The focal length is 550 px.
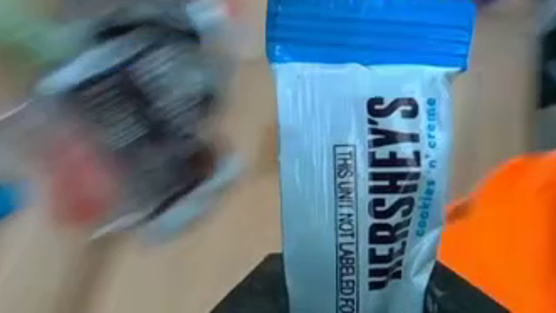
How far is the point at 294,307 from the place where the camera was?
8.3cm

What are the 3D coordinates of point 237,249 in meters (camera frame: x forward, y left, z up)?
(0.291, 0.021, -0.050)

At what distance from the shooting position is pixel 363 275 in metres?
0.082

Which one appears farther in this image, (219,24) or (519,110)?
(519,110)

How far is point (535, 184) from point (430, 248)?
0.206 meters

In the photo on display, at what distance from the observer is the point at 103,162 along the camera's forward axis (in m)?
0.251

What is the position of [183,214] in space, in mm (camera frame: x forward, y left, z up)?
(272, 47, -29)

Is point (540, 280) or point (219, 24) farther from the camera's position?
point (219, 24)

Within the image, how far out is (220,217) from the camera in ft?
0.951

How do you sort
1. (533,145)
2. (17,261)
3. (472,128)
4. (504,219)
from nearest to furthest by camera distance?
(17,261) < (504,219) < (472,128) < (533,145)

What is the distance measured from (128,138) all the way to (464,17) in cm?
20.2

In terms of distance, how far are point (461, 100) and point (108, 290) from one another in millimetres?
330

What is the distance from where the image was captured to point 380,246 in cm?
8.2

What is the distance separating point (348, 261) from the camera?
82 mm

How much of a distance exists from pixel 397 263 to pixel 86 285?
0.193 m

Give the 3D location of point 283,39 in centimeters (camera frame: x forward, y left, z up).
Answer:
(8.2, -0.1, 1.7)

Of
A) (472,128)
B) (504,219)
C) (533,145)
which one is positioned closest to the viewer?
(504,219)

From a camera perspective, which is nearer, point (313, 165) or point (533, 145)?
point (313, 165)

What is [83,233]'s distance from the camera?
245 millimetres

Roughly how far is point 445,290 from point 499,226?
7.68 inches

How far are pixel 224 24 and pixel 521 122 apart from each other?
0.320 metres

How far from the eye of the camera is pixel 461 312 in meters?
0.077

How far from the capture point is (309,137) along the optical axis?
3.22 inches
